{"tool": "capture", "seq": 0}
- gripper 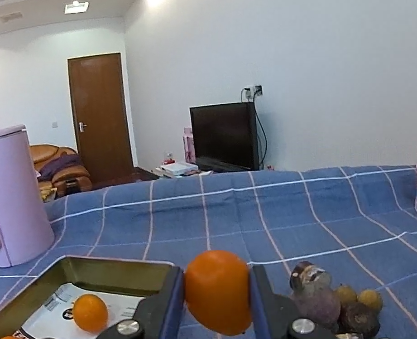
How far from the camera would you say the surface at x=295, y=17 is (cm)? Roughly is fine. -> 137
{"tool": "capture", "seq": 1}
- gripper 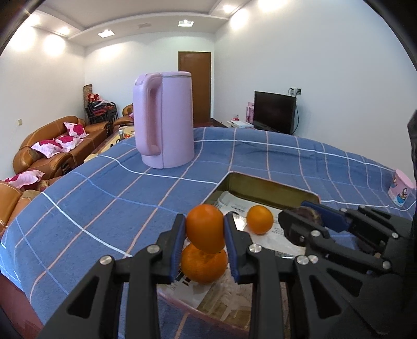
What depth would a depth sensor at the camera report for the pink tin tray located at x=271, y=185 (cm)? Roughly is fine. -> 23
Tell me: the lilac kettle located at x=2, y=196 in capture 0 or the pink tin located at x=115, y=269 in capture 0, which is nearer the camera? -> pink tin
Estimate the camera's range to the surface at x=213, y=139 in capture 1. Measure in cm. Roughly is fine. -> 43
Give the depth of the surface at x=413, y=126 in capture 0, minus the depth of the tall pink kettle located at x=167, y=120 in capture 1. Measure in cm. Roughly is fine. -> 64
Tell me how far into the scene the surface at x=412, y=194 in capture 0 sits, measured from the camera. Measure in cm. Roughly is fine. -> 43
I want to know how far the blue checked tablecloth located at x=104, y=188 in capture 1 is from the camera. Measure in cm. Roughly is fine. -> 27
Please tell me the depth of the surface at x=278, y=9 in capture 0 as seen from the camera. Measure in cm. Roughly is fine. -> 145
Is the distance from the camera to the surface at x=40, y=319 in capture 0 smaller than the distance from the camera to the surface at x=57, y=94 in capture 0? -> Yep
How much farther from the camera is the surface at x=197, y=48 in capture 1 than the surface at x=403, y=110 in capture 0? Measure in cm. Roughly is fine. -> 219
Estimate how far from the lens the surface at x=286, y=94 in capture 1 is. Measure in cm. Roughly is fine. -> 150
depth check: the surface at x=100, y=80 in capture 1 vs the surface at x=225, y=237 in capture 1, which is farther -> surface at x=100, y=80 in capture 1
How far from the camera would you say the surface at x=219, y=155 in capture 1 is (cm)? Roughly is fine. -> 41
